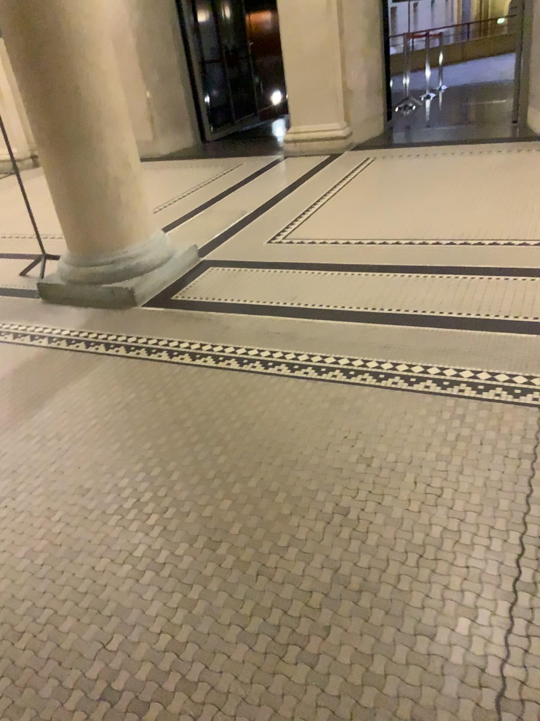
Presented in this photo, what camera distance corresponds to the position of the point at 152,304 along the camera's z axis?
133 inches

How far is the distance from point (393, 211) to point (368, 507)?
114 inches

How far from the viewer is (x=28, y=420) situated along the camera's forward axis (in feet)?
8.07

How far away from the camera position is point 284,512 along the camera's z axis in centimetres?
181

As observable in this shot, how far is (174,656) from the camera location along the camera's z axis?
1.43 meters

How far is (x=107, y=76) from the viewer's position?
309 centimetres

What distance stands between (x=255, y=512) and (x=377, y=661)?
587 millimetres

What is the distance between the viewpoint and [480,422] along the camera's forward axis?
204 centimetres

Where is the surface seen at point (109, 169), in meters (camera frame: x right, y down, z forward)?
(-0.86, -0.99, 3.25)

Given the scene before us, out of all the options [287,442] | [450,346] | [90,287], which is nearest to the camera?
[287,442]

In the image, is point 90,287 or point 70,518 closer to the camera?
point 70,518

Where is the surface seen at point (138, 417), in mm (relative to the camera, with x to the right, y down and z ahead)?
(-516, 253, 2367)

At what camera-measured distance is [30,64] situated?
2969 mm

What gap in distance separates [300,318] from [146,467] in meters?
1.20

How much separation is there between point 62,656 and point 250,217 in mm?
3521

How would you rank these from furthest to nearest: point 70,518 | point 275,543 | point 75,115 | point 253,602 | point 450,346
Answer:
1. point 75,115
2. point 450,346
3. point 70,518
4. point 275,543
5. point 253,602

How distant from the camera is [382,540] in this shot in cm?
166

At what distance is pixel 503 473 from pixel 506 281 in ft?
4.80

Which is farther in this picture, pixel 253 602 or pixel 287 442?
pixel 287 442

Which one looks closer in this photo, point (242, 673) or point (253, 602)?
point (242, 673)

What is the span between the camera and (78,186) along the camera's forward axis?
10.8 feet

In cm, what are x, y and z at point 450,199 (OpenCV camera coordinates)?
(129, -109, 428)

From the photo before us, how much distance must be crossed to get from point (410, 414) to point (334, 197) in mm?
2943
